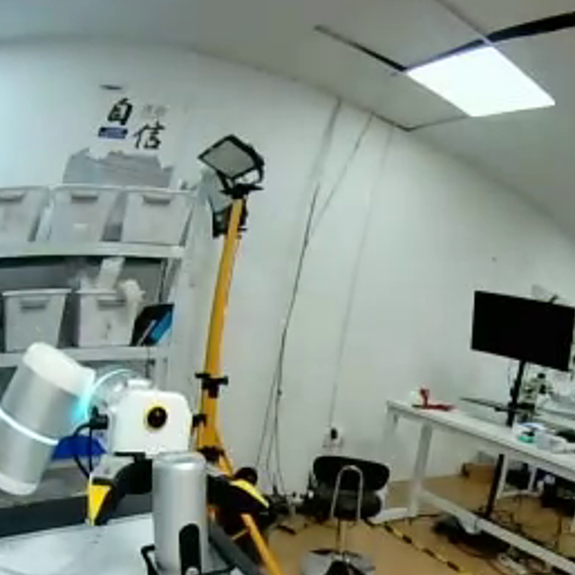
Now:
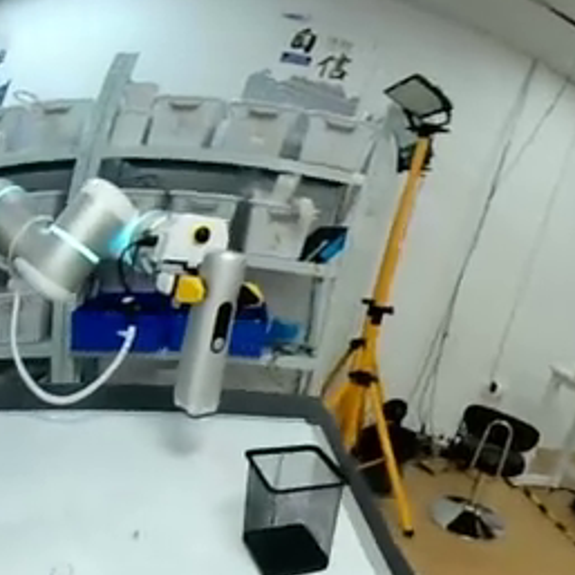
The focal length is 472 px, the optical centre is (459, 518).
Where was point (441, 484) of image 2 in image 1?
[305, 540]
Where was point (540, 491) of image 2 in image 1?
[400, 523]
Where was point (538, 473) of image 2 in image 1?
[394, 507]
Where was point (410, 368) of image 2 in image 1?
[251, 433]
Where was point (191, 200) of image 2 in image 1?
[22, 299]
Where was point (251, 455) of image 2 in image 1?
[146, 553]
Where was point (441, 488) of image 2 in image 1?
[306, 545]
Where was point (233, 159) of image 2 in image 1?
[59, 250]
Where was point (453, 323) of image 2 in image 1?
[284, 378]
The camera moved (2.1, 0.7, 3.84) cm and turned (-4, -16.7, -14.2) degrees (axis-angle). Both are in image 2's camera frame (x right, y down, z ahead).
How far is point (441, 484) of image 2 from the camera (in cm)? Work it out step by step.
Match in image 1: (305, 540)
Lens distortion: too large to triangulate
Depth by eye ≈ 253.2 cm
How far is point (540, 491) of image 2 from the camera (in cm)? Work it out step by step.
Match in image 1: (400, 523)
Lens distortion: small
Corrected for the turn = (400, 523) rotated by (4, 16.7, 14.2) degrees = (542, 492)
Shift in x = 542 - 540 = 2 px, too small to triangulate
Depth by eye ≈ 285.1 cm
